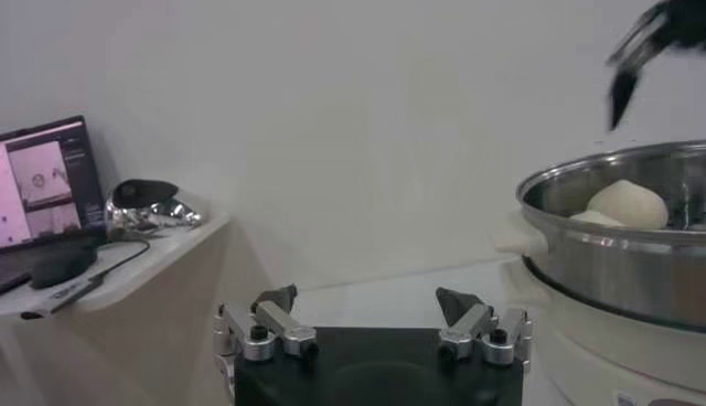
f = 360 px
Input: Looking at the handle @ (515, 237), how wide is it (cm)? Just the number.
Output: 3.7
